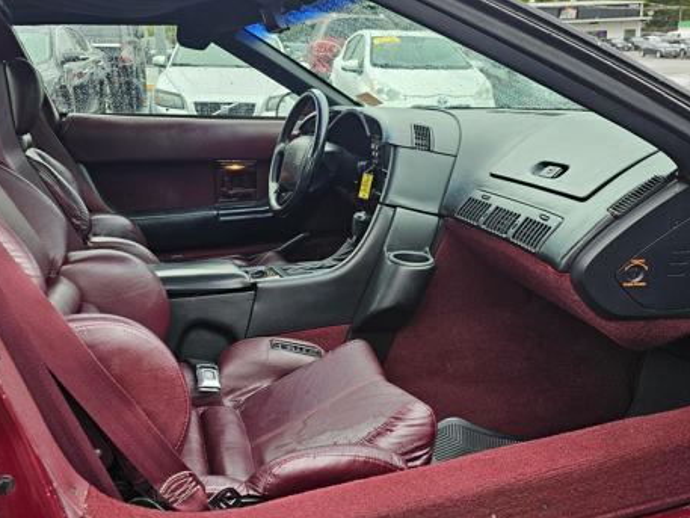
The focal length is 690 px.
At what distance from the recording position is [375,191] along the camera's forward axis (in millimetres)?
2458

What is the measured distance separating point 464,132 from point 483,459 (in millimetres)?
1381

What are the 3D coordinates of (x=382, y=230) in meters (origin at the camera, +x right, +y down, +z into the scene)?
(0.13, -0.10, 2.33)

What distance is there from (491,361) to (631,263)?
735 millimetres

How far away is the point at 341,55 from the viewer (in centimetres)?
316

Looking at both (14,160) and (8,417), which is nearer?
(8,417)

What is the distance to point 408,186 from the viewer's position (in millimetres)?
2360

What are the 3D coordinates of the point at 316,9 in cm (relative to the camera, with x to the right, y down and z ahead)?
(-8, -74, 200)

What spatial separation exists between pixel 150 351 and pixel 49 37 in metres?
2.23

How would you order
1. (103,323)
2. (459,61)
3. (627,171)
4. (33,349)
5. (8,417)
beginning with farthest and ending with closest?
(459,61), (627,171), (103,323), (33,349), (8,417)

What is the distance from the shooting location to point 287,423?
1694 millimetres

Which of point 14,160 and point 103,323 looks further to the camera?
point 14,160

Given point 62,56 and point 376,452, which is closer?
point 376,452

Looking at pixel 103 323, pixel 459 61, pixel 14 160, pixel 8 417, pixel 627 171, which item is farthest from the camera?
pixel 459 61

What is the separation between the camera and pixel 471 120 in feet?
8.10

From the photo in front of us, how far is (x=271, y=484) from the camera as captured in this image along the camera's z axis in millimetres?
1266

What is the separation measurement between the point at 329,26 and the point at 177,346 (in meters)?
1.33

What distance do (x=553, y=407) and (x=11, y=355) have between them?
158 centimetres

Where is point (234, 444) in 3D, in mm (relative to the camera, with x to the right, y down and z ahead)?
(-258, 434, 1626)

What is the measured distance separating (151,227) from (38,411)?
227cm

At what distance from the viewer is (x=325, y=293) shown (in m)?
2.25

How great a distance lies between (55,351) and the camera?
1.15m

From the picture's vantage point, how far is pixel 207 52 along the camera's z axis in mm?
3203
